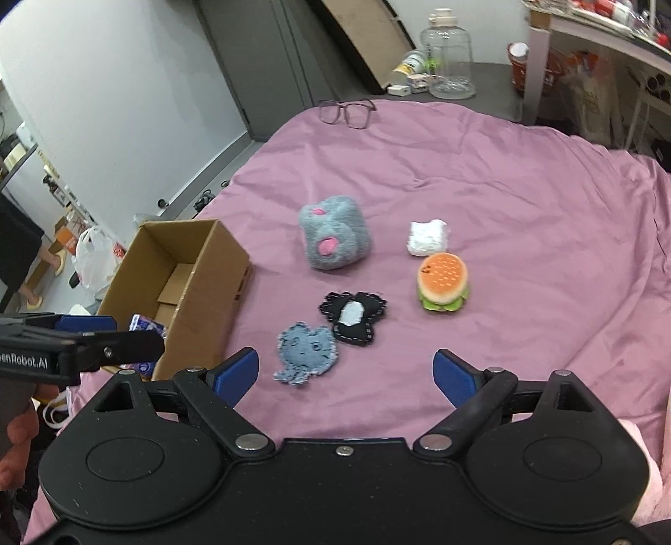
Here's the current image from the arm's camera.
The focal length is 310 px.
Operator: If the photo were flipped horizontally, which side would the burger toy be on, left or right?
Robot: left
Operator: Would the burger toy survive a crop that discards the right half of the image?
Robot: no
